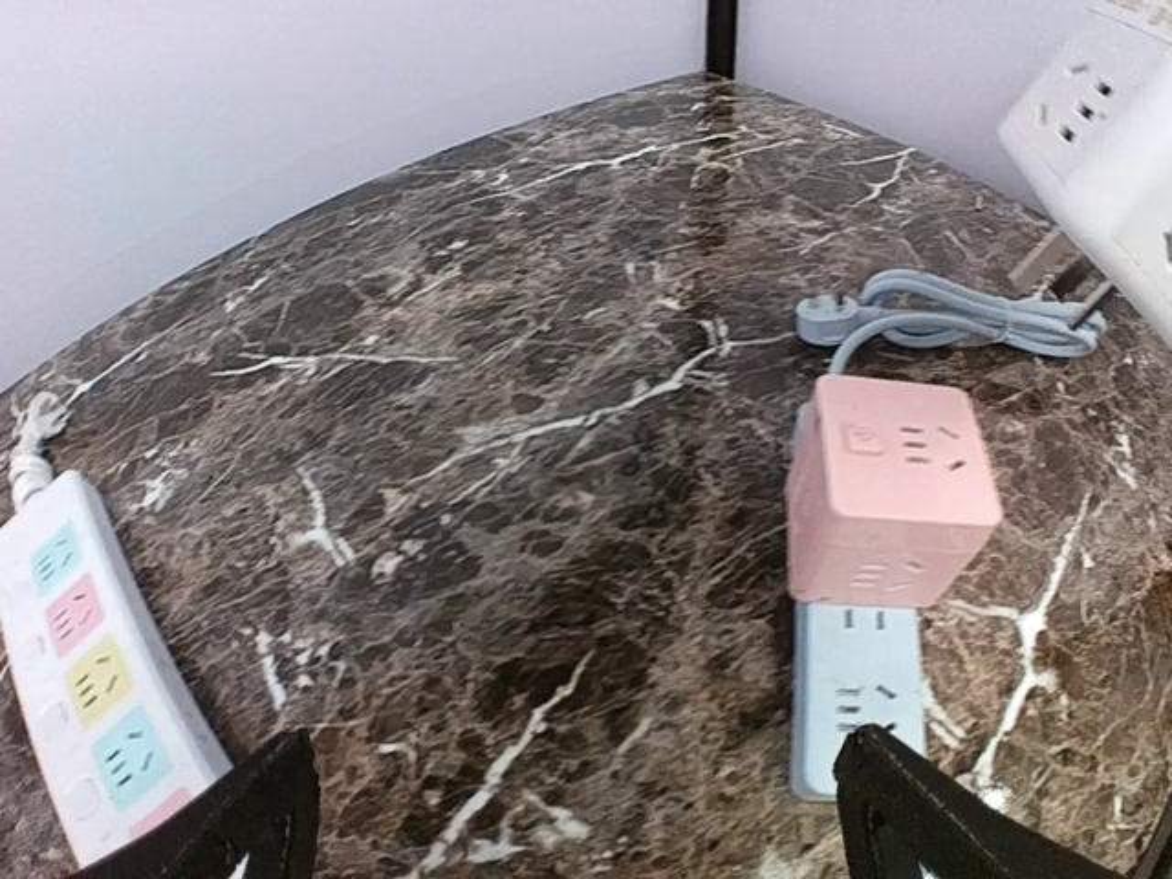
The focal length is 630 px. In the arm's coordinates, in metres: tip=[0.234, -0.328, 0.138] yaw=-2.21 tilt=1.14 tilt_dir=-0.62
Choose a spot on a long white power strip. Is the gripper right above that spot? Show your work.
Long white power strip: pixel (129, 749)
Going straight down, the gripper lands at: (599, 842)
Error right in the picture: about -0.180 m
Error up in the picture: about 0.011 m
Picture right, in the arm's axes = (cos(yaw), sin(yaw)) = (cos(-2.21), sin(-2.21)) = (-0.597, -0.803)
Picture up, in the arm's axes = (-sin(yaw), cos(yaw)) = (0.803, -0.597)
Move = error right * picture right + error up * picture up = -0.180 * (-0.597, -0.803) + 0.011 * (0.803, -0.597) = (0.116, 0.138) m
Target = tip + move = (0.234, -0.328) + (0.116, 0.138) = (0.350, -0.190) m
Length of the move = sqrt(0.116^2 + 0.138^2) = 0.180 m
Lined up (within 0.02 m)? 0.180 >= 0.02, so no
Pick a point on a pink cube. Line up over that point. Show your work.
Pink cube: pixel (892, 489)
Going straight down, the gripper lands at: (599, 842)
Error right in the picture: about 0.093 m
Error up in the picture: about 0.083 m
Picture right, in the arm's axes = (cos(yaw), sin(yaw)) = (cos(-2.21), sin(-2.21)) = (-0.597, -0.803)
Picture up, in the arm's axes = (-sin(yaw), cos(yaw)) = (0.803, -0.597)
Move = error right * picture right + error up * picture up = 0.093 * (-0.597, -0.803) + 0.083 * (0.803, -0.597) = (0.011, -0.124) m
Target = tip + move = (0.234, -0.328) + (0.011, -0.124) = (0.245, -0.452) m
Length of the move = sqrt(0.011^2 + (-0.124)^2) = 0.124 m
Already lined up (within 0.02 m)? 0.124 >= 0.02, so no
